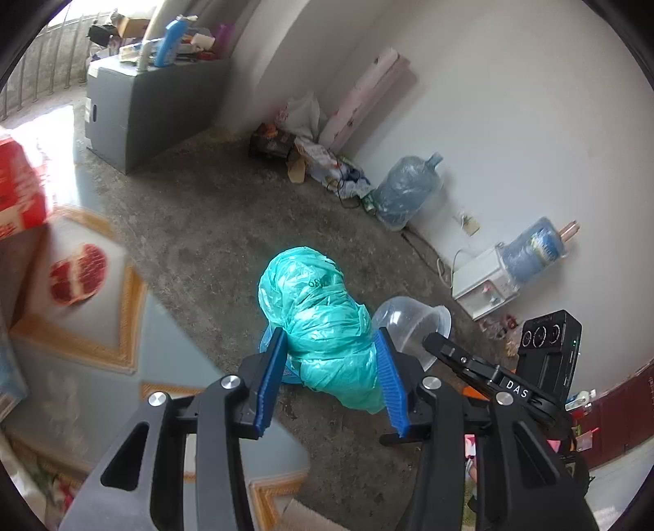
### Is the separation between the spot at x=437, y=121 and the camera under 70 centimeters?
no

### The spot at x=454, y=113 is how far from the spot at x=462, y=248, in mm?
824 millimeters

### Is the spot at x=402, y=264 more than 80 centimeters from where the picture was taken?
yes

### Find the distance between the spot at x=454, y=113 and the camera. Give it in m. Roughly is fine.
1.02 meters

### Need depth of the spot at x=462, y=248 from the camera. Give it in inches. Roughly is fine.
56 inches

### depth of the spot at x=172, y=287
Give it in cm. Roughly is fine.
59 centimeters

